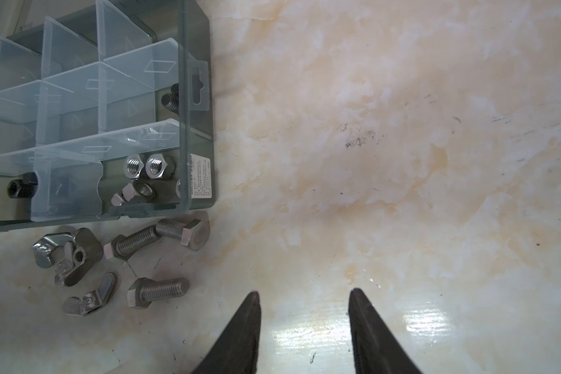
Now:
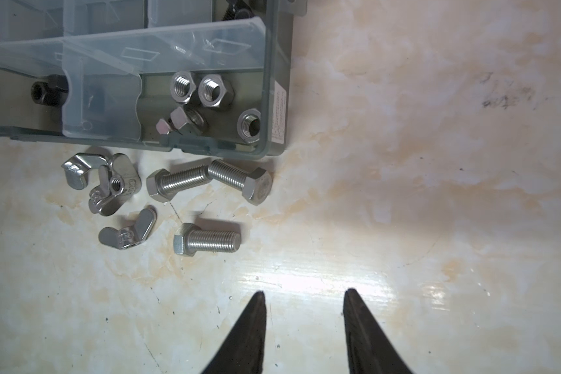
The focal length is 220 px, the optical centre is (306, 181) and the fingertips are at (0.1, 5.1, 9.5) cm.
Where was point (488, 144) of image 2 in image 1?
[355, 172]
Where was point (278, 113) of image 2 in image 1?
[201, 176]
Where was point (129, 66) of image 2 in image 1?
[90, 157]
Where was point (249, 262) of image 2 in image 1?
[197, 304]
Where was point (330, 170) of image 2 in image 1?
[252, 211]
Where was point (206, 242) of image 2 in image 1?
[156, 291]
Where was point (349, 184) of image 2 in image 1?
[266, 220]
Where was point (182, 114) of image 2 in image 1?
[131, 188]
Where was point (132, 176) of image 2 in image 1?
[93, 246]
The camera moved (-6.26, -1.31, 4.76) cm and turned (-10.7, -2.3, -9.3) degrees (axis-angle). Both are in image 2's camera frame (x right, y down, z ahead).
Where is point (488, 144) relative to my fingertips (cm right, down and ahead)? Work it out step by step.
Match in image 1: (355, 172)
Lens distortion: small
With the camera's turn undone = (355, 172) rotated by (10.7, 2.3, 9.3) degrees = (370, 139)
Disparity in x = 370 - 488 = -118 px
Pixels from centre = 370 - 306 = 64 px
Depth = (focal length * move right - pixels from centre * move ahead) / disparity = (220 * (-6.26) - 64 * 4.76) / (-118) = (-1377.2 - 304.64) / (-118) = -1681.84 / (-118) = 14.3 cm
Right of the camera: about 11.9 cm
Down from the camera: about -2.2 cm
Offset = (right, down, depth) - fingertips = (11.9, -2.2, 14.3) - (0.1, 5.1, 9.5) = (11.8, -7.3, 4.8) cm
Would closing now pinch that exact spot? no
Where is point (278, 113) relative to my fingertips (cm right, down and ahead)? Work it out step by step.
Match in image 1: (201, 176)
Lens distortion: small
With the camera's turn undone = (201, 176) rotated by (10.7, 2.3, 9.3) degrees = (214, 118)
Disparity in x = 214 - 278 = -64 px
Pixels from centre = 214 - 306 = -92 px
Depth = (focal length * move right - pixels from centre * move ahead) / disparity = (220 * (-6.26) - (-92) * 4.76) / (-64) = (-1377.2 - (-437.92)) / (-64) = -939.28 / (-64) = 14.7 cm
Right of the camera: about -1.9 cm
Down from the camera: about -4.2 cm
Offset = (right, down, depth) - fingertips = (-1.9, -4.2, 14.7) - (0.1, 5.1, 9.5) = (-2.0, -9.3, 5.2) cm
Would closing now pinch that exact spot? no
